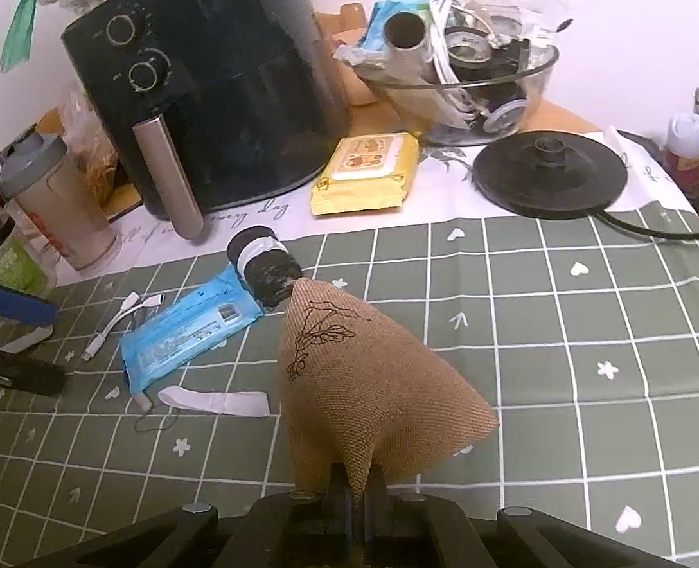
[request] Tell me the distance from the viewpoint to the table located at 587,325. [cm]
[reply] 30.1 cm.
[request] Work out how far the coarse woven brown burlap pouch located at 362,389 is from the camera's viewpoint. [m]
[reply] 0.140 m.
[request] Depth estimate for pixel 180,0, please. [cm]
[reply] 37.0 cm.
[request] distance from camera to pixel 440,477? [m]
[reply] 0.253 m.
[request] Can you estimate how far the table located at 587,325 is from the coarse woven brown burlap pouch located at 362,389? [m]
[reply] 0.226 m.
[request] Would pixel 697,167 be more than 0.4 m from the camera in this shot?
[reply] Yep.
